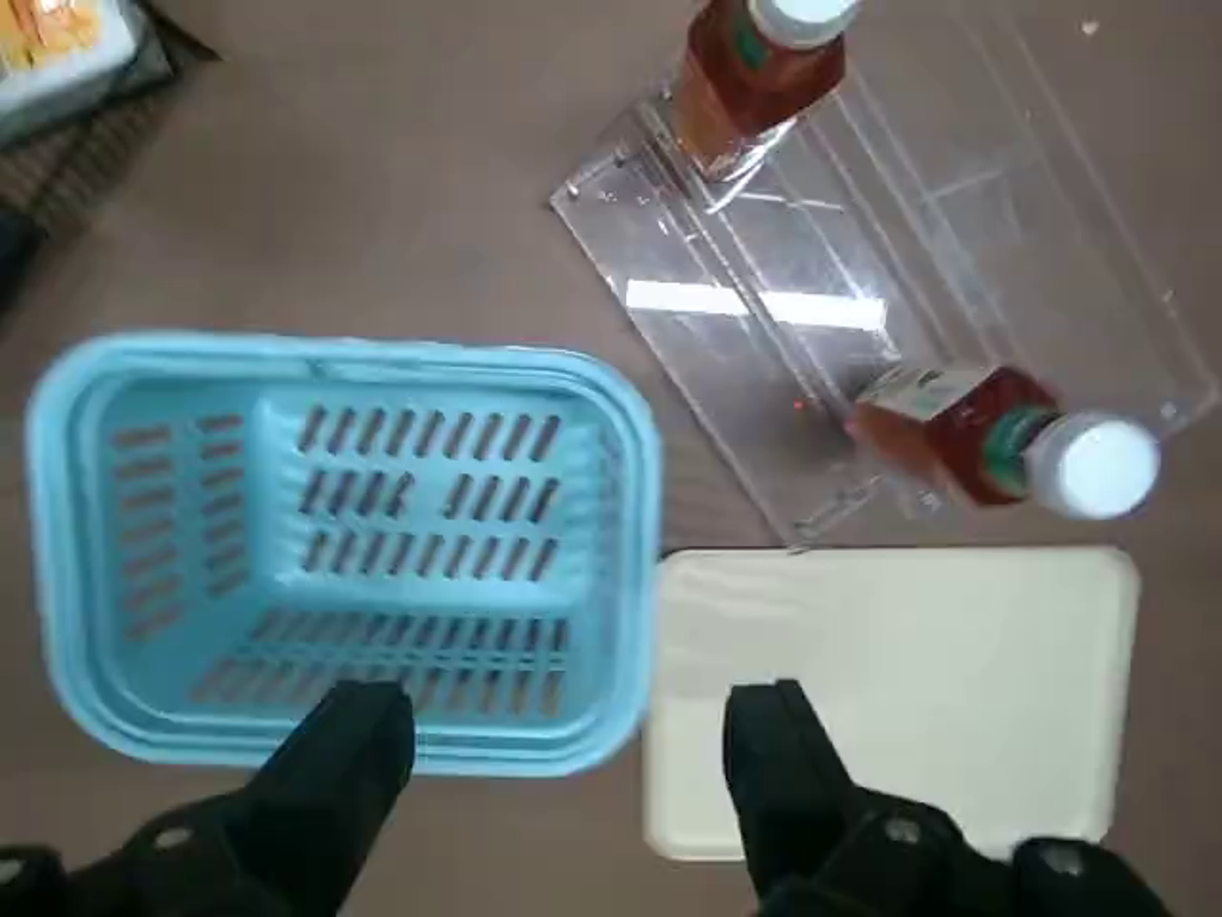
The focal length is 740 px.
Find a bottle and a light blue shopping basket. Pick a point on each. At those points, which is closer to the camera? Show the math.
Bottle: pixel (986, 434), depth: about 33.6 cm
Light blue shopping basket: pixel (277, 516), depth: about 56.0 cm
Compare the depths: 33.6 < 56.0
Closer: bottle
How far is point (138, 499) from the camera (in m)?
0.432
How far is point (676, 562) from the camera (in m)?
0.571
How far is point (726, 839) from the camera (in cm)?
61.1
